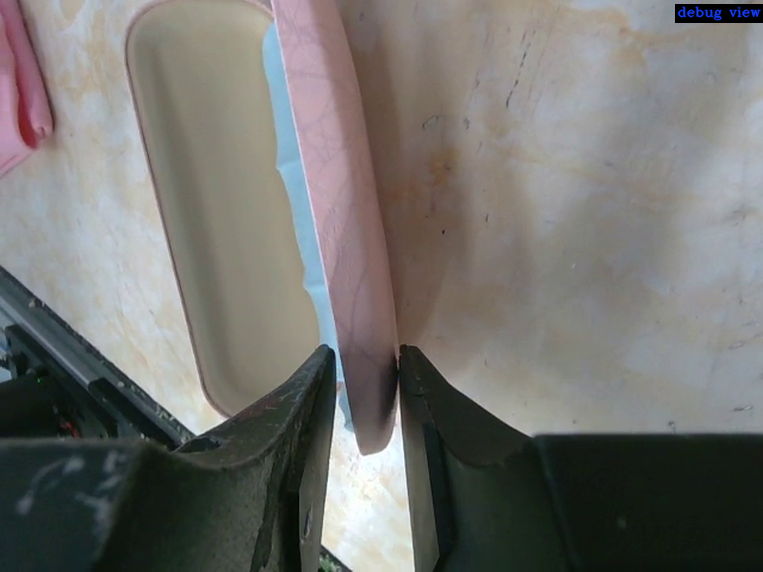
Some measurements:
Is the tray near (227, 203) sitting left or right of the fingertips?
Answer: I'm going with left.
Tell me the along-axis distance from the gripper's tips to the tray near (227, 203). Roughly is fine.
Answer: Estimated 7 centimeters.
